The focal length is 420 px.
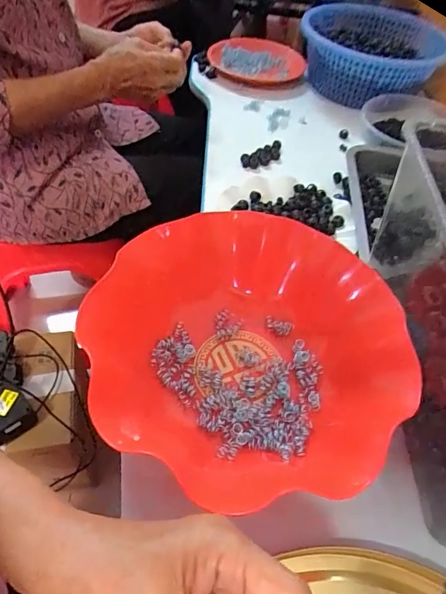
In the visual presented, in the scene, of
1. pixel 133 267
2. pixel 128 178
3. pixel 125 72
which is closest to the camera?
pixel 133 267

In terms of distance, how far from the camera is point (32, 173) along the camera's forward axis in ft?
2.071

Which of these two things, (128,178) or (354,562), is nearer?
(354,562)

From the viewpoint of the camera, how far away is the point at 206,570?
0.593 ft

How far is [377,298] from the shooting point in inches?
13.07

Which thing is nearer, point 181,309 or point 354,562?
point 354,562

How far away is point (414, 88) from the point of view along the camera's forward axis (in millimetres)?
785

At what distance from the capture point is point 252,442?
11.90 inches

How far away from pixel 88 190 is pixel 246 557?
2.038 ft

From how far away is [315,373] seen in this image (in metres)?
0.343

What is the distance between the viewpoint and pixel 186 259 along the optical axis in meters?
0.354

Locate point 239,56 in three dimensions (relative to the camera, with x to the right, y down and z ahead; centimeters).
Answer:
(3.3, -49.6, 88.6)

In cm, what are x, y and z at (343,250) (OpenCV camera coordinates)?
(9.8, -3.8, 35.0)

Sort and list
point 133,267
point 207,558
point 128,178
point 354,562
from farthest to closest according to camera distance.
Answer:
point 128,178 > point 133,267 > point 354,562 > point 207,558

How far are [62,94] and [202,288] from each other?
1.514ft

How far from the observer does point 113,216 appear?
0.699 meters

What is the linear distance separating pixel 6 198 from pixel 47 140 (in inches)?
4.33

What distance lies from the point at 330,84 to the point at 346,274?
23.18 inches

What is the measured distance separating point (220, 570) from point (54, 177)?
2.029 ft

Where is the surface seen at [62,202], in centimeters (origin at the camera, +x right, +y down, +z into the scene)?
(-25.1, -14.8, 66.2)

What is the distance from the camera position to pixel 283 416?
1.038 feet

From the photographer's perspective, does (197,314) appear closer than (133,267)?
No
